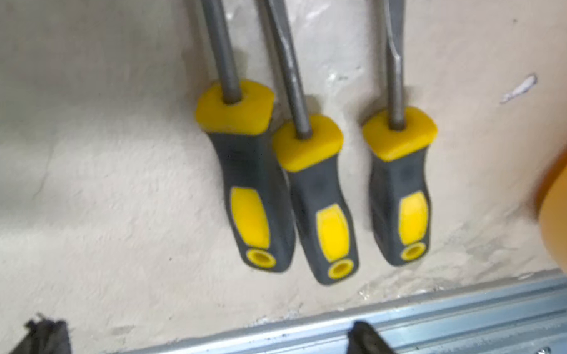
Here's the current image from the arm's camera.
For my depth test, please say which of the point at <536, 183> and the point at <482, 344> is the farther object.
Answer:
The point at <482, 344>.
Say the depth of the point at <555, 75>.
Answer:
13.2 cm.
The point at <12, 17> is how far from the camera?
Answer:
6.5 cm.
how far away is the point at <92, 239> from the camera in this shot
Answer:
11.1 cm.
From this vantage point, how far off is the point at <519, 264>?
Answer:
22.1 cm.
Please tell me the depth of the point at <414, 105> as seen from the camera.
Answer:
12.1 cm.
